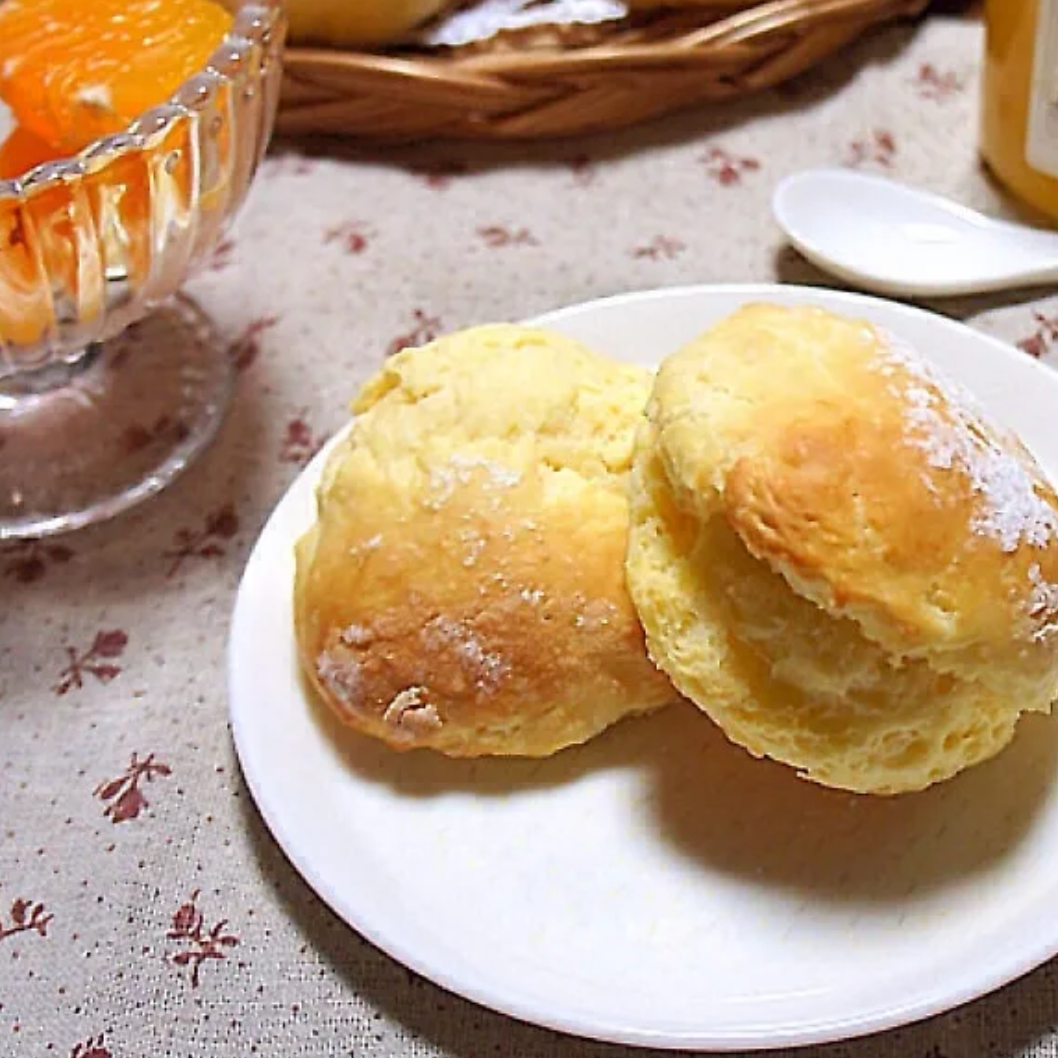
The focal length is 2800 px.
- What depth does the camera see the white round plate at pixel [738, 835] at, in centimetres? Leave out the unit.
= 45.7
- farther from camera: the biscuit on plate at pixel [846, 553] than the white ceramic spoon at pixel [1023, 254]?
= no
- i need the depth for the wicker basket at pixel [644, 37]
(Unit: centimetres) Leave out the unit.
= 61.6
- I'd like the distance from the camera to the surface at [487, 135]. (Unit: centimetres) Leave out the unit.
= 61.1
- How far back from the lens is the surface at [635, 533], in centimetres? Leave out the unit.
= 45.7
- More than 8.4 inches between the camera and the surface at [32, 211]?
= yes
